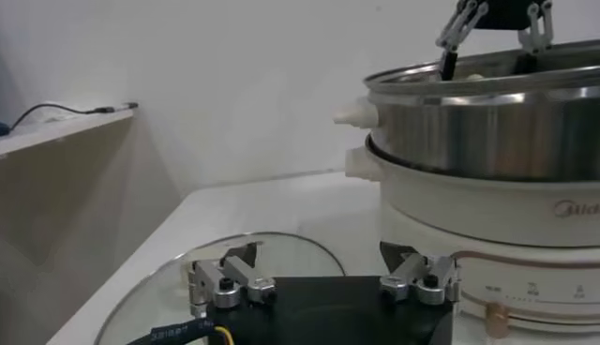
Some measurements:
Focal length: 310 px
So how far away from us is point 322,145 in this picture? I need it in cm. The camera is 71.2cm from point 322,145.
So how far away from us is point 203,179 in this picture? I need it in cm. The camera is 76.8cm from point 203,179.
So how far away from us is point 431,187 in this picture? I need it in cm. The camera is 27.1cm from point 431,187.
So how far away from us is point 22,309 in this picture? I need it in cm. The camera is 98.8cm from point 22,309.
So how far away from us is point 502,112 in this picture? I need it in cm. The camera is 21.5cm from point 502,112.
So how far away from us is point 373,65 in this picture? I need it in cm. The camera is 63.9cm from point 373,65.
